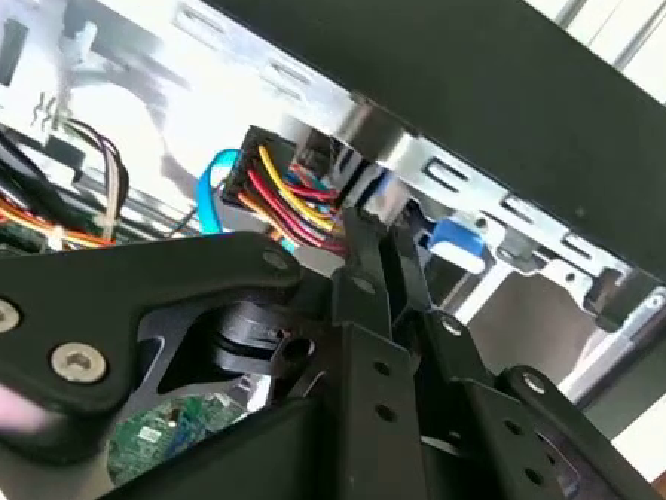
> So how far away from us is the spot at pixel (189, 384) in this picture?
10.4 cm from the camera.
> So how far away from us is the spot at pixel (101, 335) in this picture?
7.5 cm from the camera.
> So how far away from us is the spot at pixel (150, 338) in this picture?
9.0 cm from the camera.
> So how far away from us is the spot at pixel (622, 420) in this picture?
18.8 cm from the camera.
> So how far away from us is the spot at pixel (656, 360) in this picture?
17.8 cm from the camera.
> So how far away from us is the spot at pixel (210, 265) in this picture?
10.1 cm from the camera.
